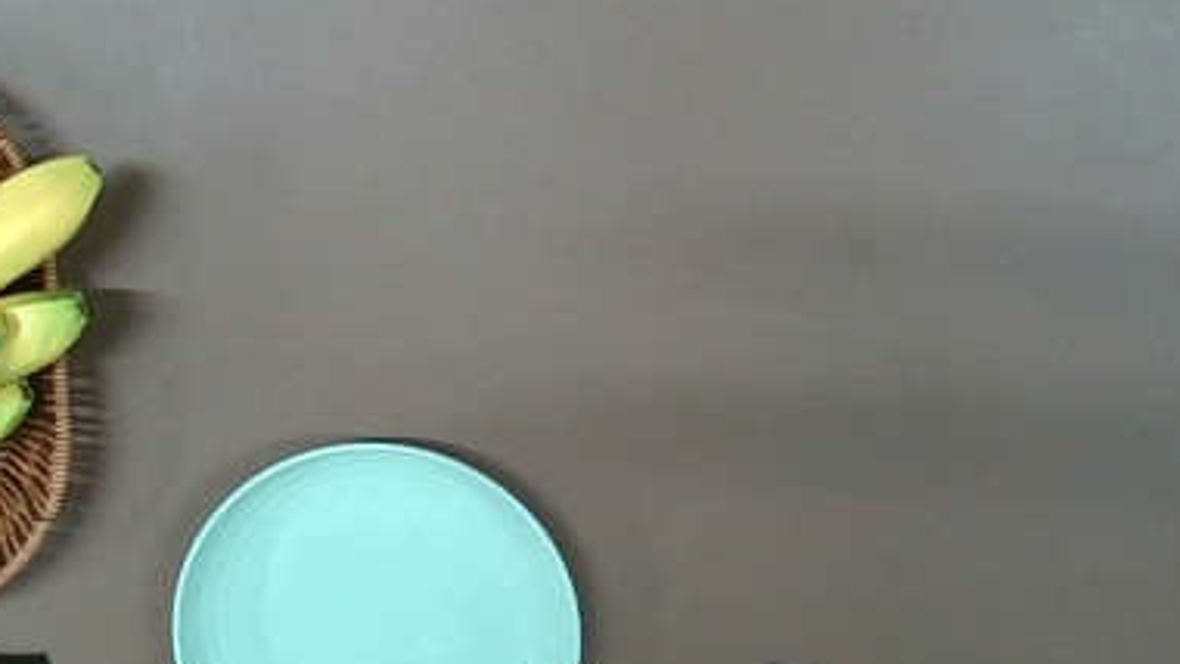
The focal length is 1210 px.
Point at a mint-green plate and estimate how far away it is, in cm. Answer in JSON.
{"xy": [377, 619], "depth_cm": 60.2}
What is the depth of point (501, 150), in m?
0.567
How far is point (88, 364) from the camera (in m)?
0.590
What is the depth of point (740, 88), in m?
0.559
